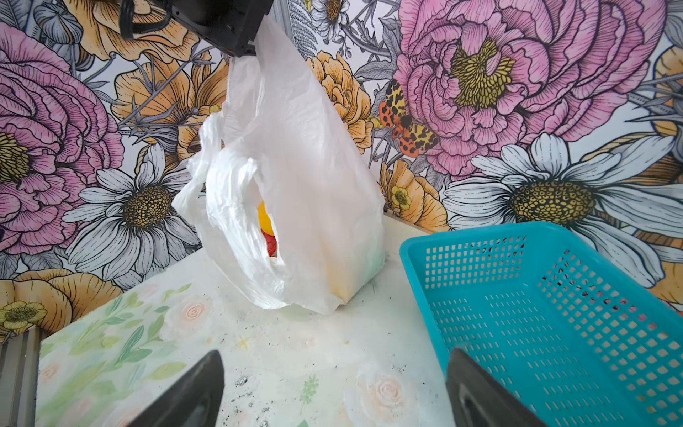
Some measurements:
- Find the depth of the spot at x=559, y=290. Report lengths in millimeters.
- approx. 369 mm
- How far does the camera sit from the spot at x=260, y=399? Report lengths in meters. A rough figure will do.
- approx. 0.34 m
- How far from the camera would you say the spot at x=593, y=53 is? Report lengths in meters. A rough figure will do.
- approx. 0.29 m
